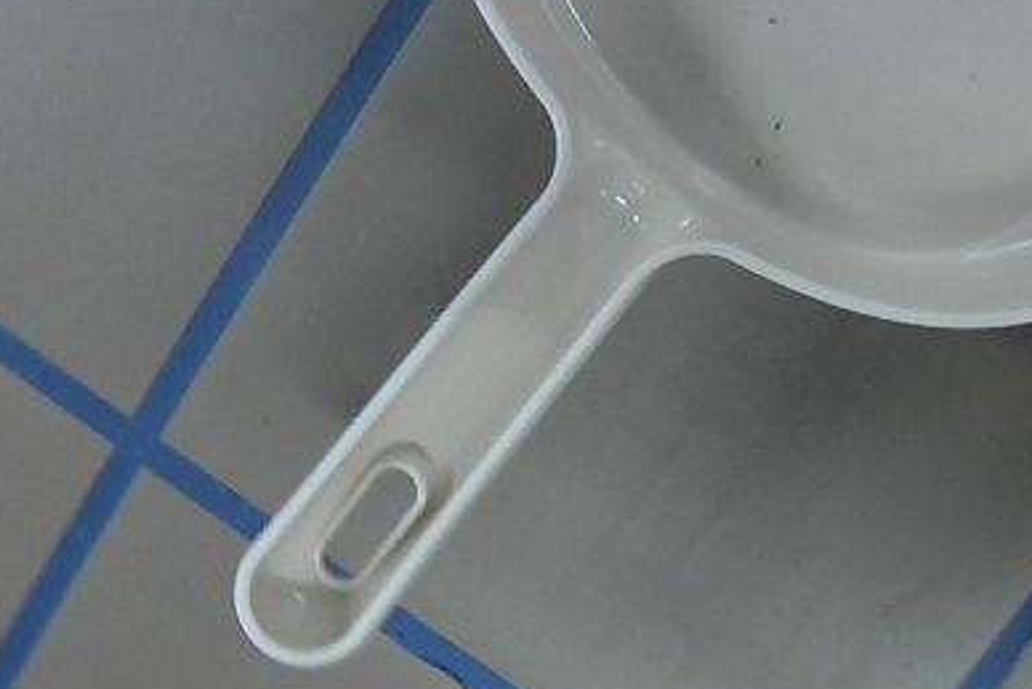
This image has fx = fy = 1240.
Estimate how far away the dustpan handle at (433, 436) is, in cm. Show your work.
Real size ≈ 12.7 cm
Edges: (262, 650), (627, 197)
Apparent size = √((627 - 262)² + (650 - 197)²) = 582 px
Distance = focal length · real size / apparent size = 1240 · 12.7 / 582 = 27.1 cm
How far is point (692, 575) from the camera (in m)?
0.355
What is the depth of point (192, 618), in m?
0.369
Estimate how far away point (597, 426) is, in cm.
35.0
